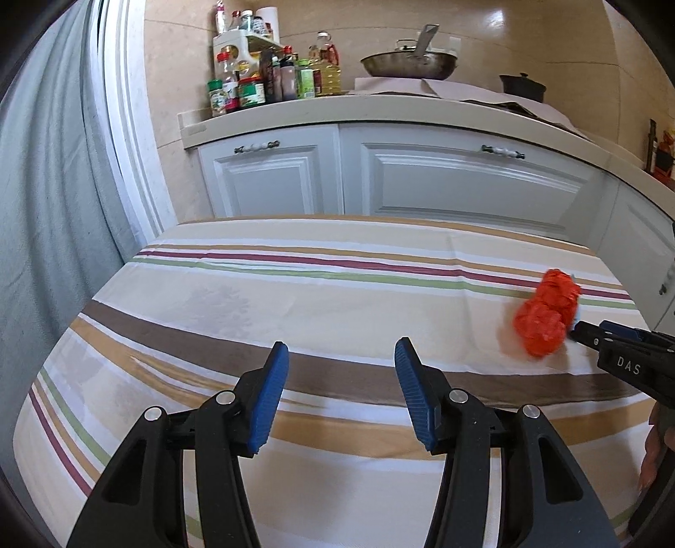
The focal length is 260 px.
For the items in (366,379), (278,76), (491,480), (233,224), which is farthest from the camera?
(278,76)

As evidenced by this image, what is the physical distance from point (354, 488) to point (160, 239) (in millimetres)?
456

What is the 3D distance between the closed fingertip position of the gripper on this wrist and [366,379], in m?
0.048

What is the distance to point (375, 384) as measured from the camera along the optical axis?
0.161 meters

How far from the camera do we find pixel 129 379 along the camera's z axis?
0.518 feet

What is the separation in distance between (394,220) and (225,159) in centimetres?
49.5

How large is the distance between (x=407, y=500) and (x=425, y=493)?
10 mm

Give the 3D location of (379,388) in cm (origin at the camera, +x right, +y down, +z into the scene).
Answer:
(2.5, 6.9, 15.8)

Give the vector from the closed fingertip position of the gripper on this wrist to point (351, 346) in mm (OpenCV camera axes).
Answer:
(8, 12, 57)

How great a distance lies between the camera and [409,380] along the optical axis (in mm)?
97

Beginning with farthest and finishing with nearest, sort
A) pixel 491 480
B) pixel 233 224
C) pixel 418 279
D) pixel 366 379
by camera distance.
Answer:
pixel 233 224 → pixel 418 279 → pixel 366 379 → pixel 491 480

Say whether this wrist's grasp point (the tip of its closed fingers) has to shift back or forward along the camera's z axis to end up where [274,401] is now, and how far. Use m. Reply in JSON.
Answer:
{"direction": "back", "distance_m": 0.038}

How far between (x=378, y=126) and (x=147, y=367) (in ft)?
1.924

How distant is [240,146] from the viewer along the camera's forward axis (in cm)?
54.2

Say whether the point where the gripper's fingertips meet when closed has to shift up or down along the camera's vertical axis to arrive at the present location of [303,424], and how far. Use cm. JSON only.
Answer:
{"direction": "down", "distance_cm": 5.2}

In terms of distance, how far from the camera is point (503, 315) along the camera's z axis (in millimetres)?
197

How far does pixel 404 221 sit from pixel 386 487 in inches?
12.10

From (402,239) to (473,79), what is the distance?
3.353 feet

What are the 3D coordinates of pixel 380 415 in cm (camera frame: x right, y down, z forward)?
(2.4, 8.1, 14.3)

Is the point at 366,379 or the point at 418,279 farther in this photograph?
the point at 418,279

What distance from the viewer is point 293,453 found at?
0.412 feet

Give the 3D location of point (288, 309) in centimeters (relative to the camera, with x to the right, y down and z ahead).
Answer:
(-4.6, 2.3, 22.1)

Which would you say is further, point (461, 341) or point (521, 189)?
point (521, 189)

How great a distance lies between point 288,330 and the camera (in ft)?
0.661

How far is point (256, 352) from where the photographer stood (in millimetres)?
185

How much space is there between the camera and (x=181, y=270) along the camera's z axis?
283 mm

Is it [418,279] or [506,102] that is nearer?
[418,279]
